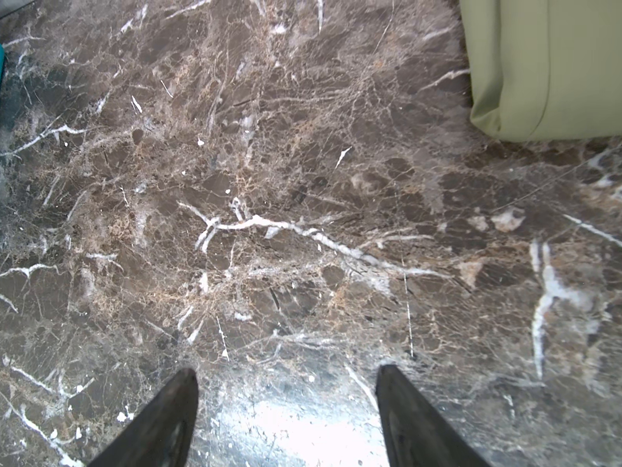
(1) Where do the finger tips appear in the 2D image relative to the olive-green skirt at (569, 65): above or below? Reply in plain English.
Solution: The finger tips appear below the olive-green skirt at (569, 65) in the 2D image.
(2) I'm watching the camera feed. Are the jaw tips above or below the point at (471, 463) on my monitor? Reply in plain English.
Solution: In the photo, the jaw tips are above the point at (471, 463).
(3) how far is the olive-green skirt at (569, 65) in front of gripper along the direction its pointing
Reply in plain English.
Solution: The approach depth from the fingertips to the olive-green skirt at (569, 65) is about 8.2 centimeters.
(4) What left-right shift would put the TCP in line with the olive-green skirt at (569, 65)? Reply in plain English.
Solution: The sideways correction needed to align the end effector with the olive-green skirt at (569, 65) is 13.6 centimeters to the right.
